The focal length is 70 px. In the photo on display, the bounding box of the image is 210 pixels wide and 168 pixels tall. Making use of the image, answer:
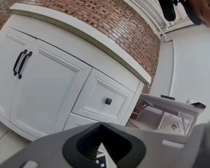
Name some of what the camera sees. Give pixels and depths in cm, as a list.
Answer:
- cabinet (44, 95): 23.1 cm

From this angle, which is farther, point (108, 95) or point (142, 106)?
point (142, 106)

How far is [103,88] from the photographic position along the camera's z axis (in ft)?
1.105

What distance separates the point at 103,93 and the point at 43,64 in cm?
30.8

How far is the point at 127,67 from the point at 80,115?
356 mm

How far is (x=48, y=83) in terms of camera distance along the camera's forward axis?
23.8cm

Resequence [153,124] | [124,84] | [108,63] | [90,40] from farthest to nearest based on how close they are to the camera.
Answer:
[153,124] → [124,84] → [108,63] → [90,40]

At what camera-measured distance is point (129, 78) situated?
392 millimetres

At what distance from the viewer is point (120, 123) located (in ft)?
1.304

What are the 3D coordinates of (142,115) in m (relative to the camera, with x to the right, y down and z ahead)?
(0.687, 0.563, 1.085)

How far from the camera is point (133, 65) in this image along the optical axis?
0.354m

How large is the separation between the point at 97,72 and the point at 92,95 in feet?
0.362

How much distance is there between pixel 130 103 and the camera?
412 mm

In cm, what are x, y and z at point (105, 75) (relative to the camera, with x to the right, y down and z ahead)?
(0.2, -3.9, 33.4)

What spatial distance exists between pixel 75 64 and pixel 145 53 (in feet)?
4.636

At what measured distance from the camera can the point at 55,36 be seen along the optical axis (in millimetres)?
231

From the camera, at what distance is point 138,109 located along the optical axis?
1053mm

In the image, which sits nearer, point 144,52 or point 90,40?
point 90,40
